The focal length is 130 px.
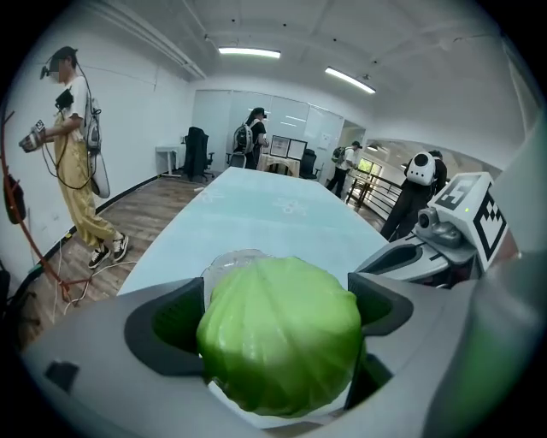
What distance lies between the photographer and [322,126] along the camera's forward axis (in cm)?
353.3

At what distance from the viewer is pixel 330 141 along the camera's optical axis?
3.79 m

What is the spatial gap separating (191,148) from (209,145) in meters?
1.43

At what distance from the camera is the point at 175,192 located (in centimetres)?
216.7

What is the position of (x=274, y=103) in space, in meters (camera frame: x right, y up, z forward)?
(0.006, 3.366, 3.128)

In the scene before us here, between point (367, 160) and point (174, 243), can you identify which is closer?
point (174, 243)

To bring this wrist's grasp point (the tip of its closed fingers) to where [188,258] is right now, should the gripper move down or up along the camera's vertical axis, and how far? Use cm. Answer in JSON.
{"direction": "down", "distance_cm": 3.5}

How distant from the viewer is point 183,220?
1.094ft

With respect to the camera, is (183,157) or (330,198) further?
(183,157)

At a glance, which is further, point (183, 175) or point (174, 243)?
point (183, 175)

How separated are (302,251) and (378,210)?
4551 mm

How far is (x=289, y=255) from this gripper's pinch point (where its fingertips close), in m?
0.20

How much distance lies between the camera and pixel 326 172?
4.31 m

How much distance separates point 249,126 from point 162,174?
8.786 feet

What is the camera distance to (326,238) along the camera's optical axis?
0.40 meters

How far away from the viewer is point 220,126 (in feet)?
10.84

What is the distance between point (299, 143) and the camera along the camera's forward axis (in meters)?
2.95

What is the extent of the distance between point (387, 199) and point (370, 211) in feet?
2.30

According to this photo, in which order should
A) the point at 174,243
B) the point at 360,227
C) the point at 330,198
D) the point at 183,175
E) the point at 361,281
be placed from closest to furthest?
the point at 361,281, the point at 174,243, the point at 360,227, the point at 330,198, the point at 183,175

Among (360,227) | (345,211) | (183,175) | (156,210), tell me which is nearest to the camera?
(360,227)

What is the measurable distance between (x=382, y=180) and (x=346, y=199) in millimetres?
1419

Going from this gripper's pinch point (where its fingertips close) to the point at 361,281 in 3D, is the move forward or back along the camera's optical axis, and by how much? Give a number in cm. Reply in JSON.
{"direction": "back", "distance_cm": 2.9}

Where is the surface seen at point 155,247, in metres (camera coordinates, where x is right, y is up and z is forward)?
(-0.271, -0.071, 0.229)

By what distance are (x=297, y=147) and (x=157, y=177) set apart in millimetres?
3670

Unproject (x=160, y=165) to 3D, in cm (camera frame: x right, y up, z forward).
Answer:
(-290.8, 130.1, 251.7)

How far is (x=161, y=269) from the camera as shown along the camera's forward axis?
19.5 centimetres

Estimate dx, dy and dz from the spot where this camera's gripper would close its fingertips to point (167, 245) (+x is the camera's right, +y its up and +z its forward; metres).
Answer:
(-0.256, -0.013, 0.136)
